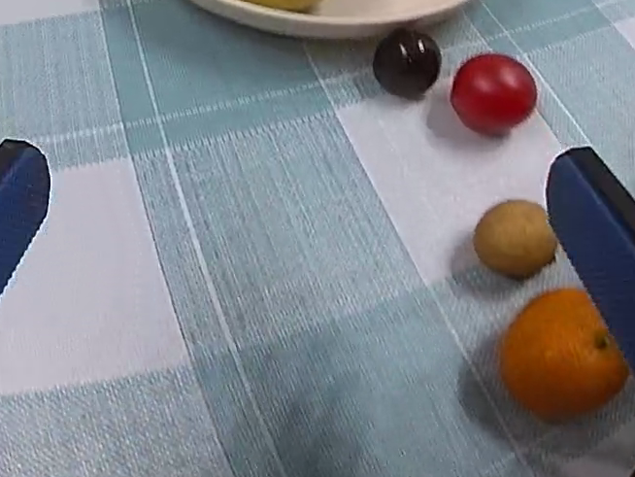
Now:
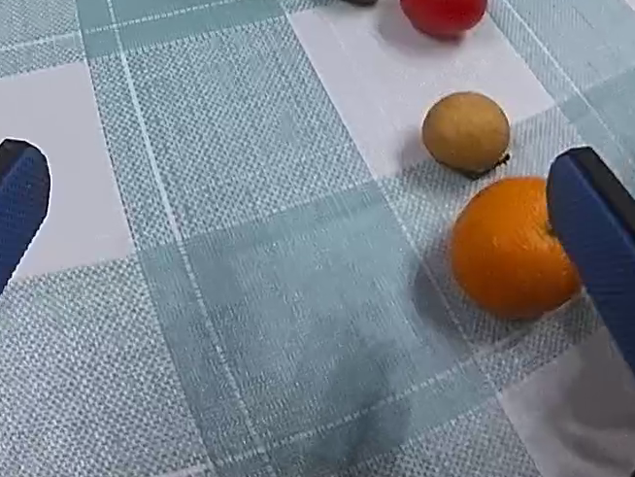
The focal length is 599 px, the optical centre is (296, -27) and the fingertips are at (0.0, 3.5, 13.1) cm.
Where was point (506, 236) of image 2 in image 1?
[558, 350]
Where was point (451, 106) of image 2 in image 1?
[503, 215]
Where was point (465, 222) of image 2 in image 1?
[518, 334]
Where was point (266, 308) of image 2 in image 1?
[319, 412]
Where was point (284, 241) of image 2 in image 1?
[335, 346]
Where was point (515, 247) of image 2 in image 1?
[566, 360]
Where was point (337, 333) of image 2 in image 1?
[387, 434]
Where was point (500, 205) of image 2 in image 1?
[552, 317]
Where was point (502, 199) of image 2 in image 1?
[554, 311]
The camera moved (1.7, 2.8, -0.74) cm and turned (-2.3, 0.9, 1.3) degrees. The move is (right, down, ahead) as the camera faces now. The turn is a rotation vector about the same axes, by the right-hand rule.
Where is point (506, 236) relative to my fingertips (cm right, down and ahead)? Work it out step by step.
Match in image 1: (558, 350)
Lens distortion: too large to triangulate
Depth by eye ≈ 14.6 cm
Right of the camera ≈ 5.8 cm
Down from the camera ≈ 7.2 cm
From the fingertips = (right, down, depth) − fingertips = (5.8, 7.2, 14.6) − (0.0, 3.5, 13.1) = (5.8, 3.7, 1.5) cm
Between the fingers? no
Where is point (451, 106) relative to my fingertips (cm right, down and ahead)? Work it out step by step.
Match in image 1: (503, 215)
Lens distortion: too large to triangulate
Depth by eye ≈ 18.9 cm
Right of the camera ≈ 5.1 cm
Down from the camera ≈ 4.4 cm
From the fingertips = (right, down, depth) − fingertips = (5.1, 4.4, 18.9) − (0.0, 3.5, 13.1) = (5.1, 0.9, 5.8) cm
Between the fingers? no
